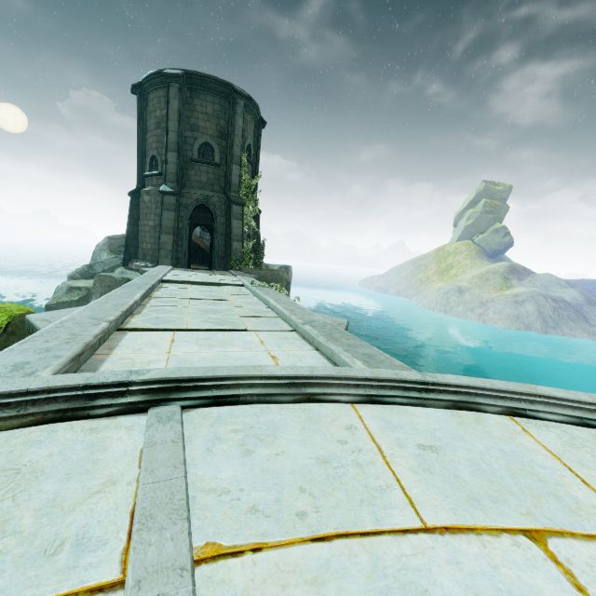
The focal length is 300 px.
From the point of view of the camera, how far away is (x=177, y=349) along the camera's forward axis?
3996 mm

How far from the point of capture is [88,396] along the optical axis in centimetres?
226

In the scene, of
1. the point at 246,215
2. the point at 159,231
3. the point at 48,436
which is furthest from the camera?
the point at 246,215

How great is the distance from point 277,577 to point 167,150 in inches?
707

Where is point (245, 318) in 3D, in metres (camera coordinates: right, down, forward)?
(-1.06, 0.42, 6.01)

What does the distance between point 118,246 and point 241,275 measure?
11.7m

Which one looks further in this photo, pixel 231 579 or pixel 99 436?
pixel 99 436

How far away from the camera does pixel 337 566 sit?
1.29m

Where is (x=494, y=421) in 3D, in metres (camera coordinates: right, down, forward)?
(1.77, 1.11, 2.68)

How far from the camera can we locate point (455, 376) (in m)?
3.18

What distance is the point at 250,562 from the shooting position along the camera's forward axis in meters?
1.27

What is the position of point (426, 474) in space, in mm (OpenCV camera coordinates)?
(822, 1132, 1912)

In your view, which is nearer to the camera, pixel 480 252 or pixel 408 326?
pixel 408 326

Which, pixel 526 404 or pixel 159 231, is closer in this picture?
pixel 526 404

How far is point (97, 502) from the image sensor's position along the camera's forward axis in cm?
149

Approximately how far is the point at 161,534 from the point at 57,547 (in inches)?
16.5

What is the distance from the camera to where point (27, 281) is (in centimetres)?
7944

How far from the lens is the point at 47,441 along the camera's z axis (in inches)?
74.4

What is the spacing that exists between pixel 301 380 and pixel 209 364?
133 centimetres

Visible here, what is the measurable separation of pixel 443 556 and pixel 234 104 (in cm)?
1903

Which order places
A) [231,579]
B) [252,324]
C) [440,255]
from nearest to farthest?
[231,579] < [252,324] < [440,255]

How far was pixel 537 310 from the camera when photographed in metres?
35.9

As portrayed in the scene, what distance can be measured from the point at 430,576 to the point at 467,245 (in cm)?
6904
